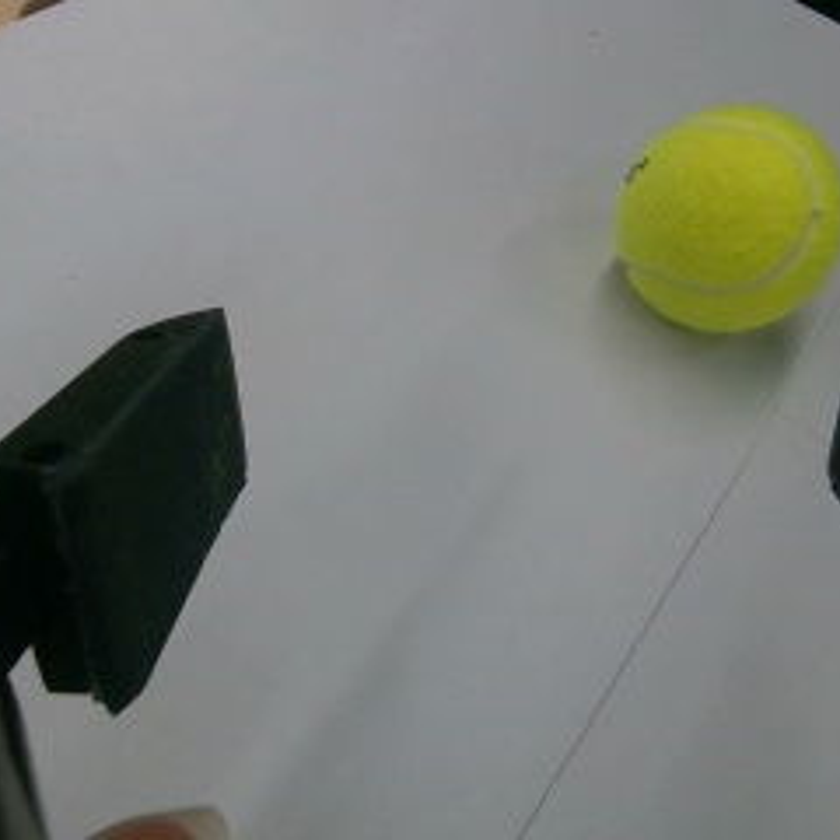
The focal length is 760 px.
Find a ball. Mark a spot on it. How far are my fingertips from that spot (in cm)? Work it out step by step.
Where the fingertips would meet: at (523, 387), depth ≈ 10.8 cm
Ball: at (733, 218), depth ≈ 20.2 cm
Ahead = object depth − fingertip depth = 20.2 − 10.8 = 9.4 cm
Right of the fingertips ≈ 6.0 cm
Down from the fingertips ≈ -4.9 cm
Total distance = √(ahead² + right² + down²) = √(9.4² + 6.0² + (-4.9)²) = 12.2 cm
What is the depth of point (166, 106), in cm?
26.4
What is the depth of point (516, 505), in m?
0.205
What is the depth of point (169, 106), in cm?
26.5
